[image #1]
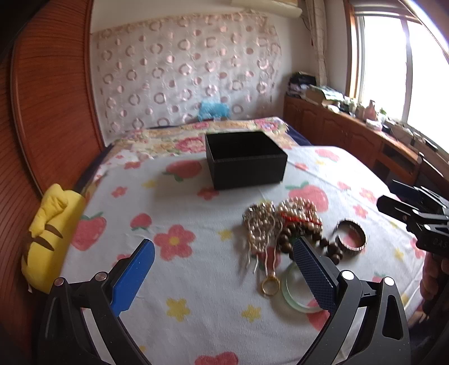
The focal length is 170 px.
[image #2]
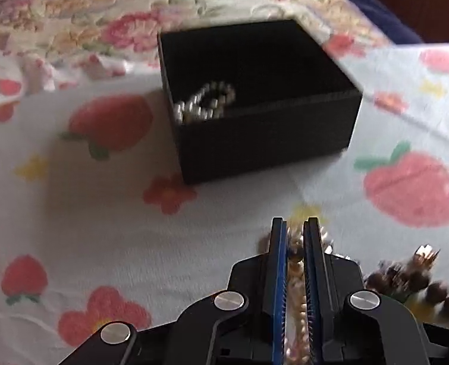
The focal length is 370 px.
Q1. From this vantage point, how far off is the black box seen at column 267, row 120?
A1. About 223 mm from the camera.

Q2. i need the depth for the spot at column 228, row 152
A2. Its depth is about 236 mm.

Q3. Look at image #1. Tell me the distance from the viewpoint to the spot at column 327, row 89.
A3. The spot at column 327, row 89 sits about 1417 mm away.

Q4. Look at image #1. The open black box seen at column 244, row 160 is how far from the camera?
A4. The depth is 260 mm.

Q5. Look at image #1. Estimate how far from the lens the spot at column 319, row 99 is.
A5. That's 1425 mm.

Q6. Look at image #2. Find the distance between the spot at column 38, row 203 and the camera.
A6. The camera is 244 mm from the spot at column 38, row 203.

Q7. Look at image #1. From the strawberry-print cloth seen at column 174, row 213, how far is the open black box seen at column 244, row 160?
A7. Around 133 mm, point to point.

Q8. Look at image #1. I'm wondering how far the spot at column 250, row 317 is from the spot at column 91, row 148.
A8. It comes to 1276 mm.

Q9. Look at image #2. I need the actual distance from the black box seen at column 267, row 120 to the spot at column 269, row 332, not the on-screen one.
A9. The distance is about 164 mm.

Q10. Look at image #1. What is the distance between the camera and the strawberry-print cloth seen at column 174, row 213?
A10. Somewhere near 248 mm.

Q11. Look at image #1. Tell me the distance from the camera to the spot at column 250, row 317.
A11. 135 mm or so.

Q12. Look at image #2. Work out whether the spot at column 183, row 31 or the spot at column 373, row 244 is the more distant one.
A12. The spot at column 183, row 31 is the more distant one.

